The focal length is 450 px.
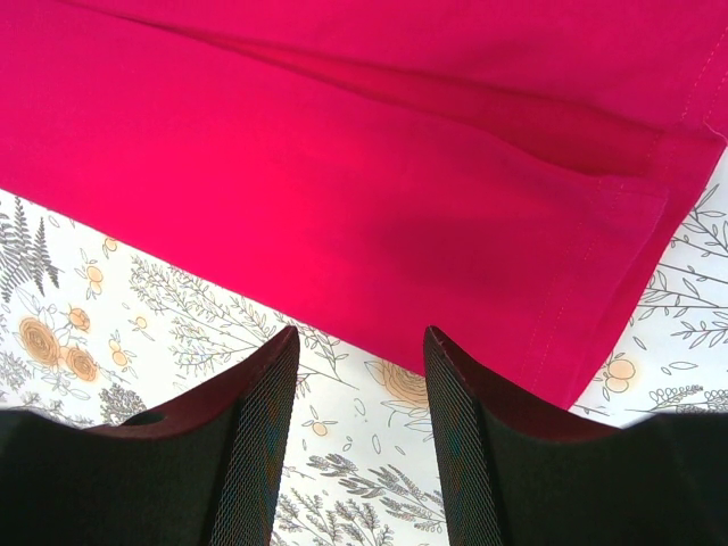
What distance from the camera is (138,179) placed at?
0.789ft

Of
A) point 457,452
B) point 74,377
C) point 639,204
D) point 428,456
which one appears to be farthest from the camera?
point 74,377

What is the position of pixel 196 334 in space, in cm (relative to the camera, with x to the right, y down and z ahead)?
(-10.1, 3.4, 26.9)

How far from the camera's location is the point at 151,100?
8.65 inches

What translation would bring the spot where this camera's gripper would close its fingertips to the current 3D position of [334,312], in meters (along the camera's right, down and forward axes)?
(-0.013, -0.002, 0.077)

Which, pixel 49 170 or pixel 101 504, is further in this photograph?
pixel 49 170

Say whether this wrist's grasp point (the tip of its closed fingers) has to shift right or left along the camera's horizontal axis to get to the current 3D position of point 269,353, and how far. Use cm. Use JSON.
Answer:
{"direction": "left", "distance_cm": 2.3}

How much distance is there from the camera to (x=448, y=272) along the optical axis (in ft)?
0.648

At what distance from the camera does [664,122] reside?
0.151 metres

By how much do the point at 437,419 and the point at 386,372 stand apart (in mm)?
111

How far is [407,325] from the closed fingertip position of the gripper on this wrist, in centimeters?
6.9

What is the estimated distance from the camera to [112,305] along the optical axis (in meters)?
0.287

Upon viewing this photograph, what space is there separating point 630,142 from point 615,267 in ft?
0.151

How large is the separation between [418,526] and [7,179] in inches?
12.84

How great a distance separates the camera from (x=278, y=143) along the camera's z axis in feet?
0.674

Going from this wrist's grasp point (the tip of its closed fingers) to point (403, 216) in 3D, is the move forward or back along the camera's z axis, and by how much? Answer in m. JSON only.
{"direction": "forward", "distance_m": 0.047}

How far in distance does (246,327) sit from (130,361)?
10.7cm

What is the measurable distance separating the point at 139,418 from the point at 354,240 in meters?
0.144

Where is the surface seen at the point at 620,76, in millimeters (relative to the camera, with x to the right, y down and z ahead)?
(87, -68, 150)

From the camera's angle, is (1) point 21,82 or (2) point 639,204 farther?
(1) point 21,82

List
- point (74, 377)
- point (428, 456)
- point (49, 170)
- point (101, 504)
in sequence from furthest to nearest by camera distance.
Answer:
point (74, 377), point (49, 170), point (428, 456), point (101, 504)

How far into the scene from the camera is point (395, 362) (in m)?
0.223

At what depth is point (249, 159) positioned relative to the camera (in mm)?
213

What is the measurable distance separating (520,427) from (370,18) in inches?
6.36

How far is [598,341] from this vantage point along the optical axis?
18.3 centimetres

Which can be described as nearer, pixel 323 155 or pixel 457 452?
pixel 457 452

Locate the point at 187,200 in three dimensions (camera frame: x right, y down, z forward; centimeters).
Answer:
(-9.3, -4.1, 23.4)
